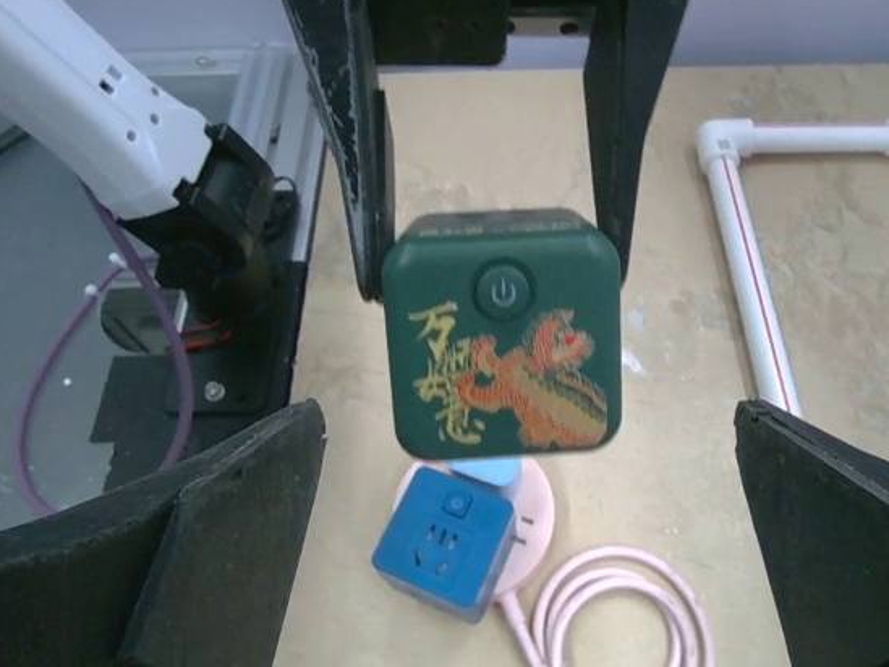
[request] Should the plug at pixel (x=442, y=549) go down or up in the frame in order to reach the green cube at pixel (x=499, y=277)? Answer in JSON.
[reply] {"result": "up"}
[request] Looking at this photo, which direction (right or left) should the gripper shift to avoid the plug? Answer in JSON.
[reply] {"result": "right"}
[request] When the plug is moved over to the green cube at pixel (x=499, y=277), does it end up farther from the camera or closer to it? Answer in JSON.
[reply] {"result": "closer"}
